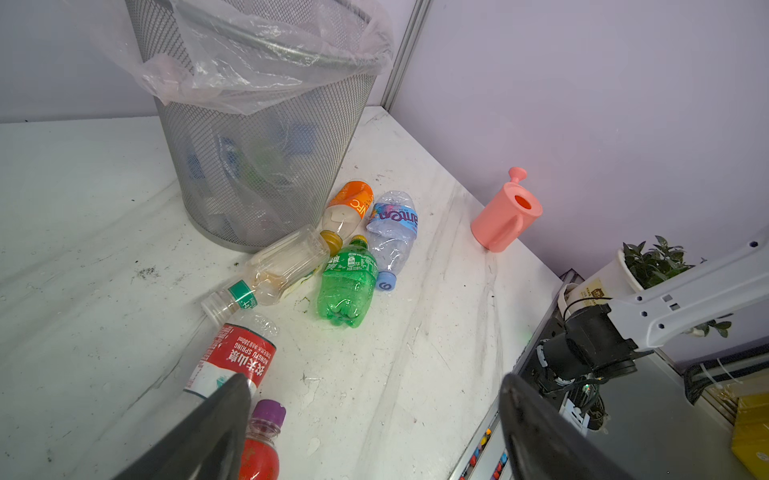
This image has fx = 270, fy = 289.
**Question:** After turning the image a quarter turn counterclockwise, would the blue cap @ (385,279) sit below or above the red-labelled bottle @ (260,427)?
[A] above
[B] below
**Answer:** A

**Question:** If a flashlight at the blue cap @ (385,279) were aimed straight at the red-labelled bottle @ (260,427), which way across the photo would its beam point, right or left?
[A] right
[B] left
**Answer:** B

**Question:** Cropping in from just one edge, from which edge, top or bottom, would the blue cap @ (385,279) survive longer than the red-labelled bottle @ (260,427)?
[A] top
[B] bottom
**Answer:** B

